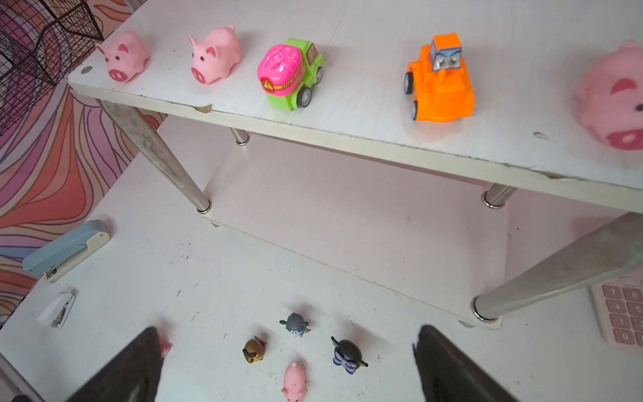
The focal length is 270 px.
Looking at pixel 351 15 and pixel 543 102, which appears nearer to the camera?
pixel 543 102

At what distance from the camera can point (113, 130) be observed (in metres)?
0.643

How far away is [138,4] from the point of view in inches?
23.30

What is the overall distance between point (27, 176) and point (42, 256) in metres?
0.170

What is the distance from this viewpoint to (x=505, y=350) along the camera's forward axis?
0.432 m

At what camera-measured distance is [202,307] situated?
1.567ft

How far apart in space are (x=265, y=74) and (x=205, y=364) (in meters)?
0.449

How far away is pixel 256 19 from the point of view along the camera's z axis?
265mm

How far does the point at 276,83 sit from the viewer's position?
17.0 cm

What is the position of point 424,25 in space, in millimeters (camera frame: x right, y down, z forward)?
(83, -134, 228)

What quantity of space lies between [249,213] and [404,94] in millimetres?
362

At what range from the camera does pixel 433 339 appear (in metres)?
0.093

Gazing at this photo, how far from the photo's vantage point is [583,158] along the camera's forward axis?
0.153 meters

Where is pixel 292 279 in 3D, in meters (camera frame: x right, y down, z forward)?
(-0.056, 0.131, 0.493)

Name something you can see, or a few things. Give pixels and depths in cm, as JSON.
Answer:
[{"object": "top shelf", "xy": [373, 0], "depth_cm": 25.5}]

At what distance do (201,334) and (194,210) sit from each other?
0.238 m

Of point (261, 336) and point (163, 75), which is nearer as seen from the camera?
point (163, 75)

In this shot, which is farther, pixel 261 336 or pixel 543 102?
pixel 261 336
